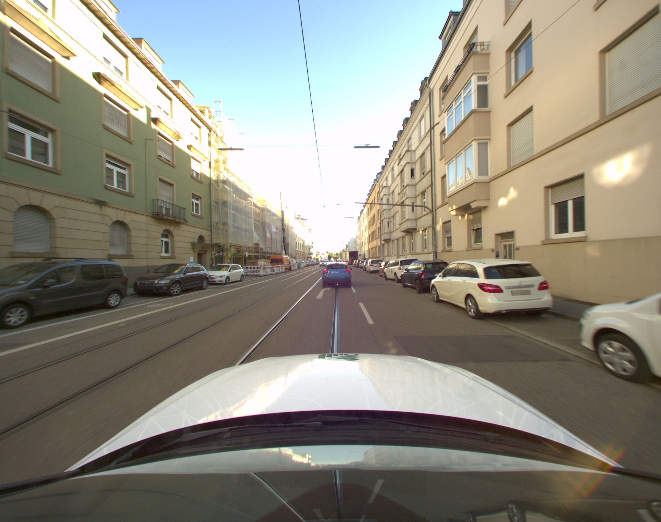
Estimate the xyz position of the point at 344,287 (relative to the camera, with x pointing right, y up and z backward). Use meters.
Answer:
(0.56, -1.60, -14.32)

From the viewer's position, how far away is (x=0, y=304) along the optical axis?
622 centimetres

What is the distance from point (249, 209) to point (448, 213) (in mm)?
22180

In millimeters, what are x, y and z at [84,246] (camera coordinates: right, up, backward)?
(-12163, 616, -11995)

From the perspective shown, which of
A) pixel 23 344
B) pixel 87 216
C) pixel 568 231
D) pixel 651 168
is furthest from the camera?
pixel 87 216

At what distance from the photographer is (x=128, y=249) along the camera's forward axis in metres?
14.7

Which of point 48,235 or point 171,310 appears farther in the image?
point 48,235

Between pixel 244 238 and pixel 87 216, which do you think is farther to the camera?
pixel 244 238

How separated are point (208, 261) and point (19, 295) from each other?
17192 mm

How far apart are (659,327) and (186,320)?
8613mm

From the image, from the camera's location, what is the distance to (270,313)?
24.1 feet

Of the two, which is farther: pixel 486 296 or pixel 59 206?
pixel 59 206

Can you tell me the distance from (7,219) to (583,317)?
56.1 feet

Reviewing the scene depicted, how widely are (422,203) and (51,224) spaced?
2361 cm

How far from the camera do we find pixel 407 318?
21.7 ft

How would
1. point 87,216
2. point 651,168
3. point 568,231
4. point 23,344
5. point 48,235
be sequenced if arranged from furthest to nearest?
1. point 87,216
2. point 48,235
3. point 568,231
4. point 651,168
5. point 23,344

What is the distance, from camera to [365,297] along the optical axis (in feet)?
34.0

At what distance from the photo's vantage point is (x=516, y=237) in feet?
34.7

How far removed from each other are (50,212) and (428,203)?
888 inches

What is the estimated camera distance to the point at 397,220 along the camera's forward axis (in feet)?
103

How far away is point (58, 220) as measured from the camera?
10.9 metres

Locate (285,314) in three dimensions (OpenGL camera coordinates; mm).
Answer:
(-1465, -1586, -7271)

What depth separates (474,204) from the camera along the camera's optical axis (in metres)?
12.7
